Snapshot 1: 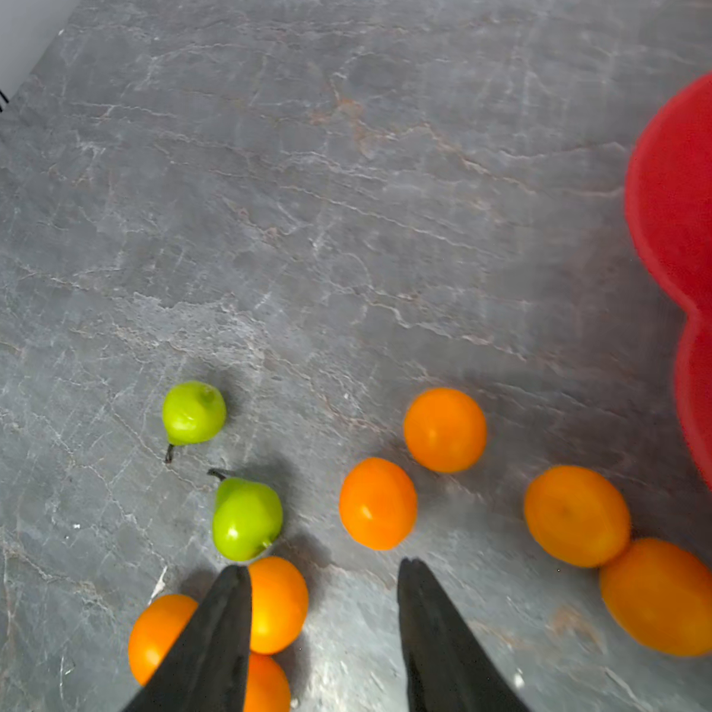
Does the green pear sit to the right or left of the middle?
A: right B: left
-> B
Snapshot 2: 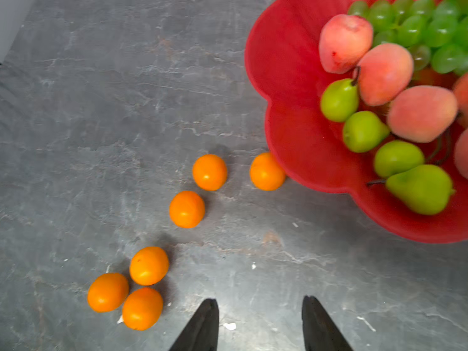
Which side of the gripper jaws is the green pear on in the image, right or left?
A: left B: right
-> B
